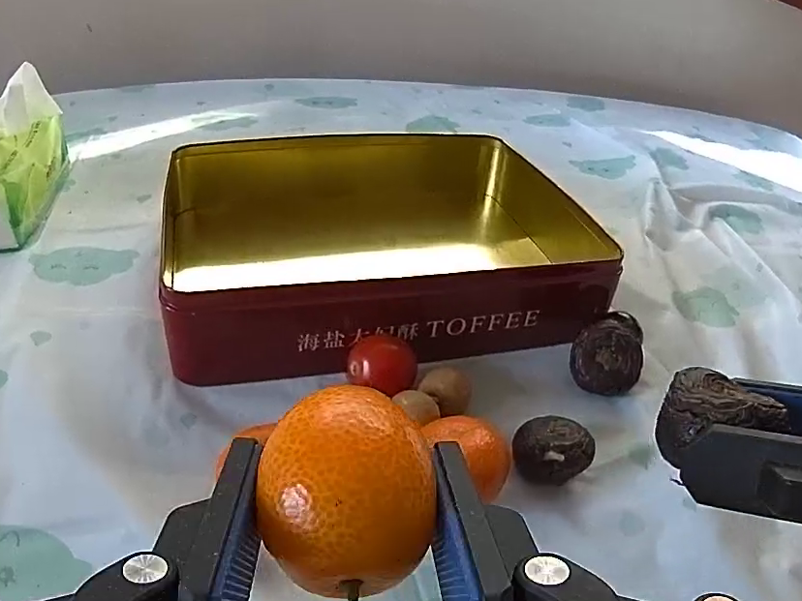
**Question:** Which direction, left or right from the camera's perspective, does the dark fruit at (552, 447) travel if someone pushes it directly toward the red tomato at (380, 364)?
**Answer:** left

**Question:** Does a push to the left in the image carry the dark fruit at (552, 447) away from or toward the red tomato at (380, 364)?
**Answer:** toward

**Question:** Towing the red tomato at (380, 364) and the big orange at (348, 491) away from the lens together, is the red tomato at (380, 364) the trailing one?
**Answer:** no

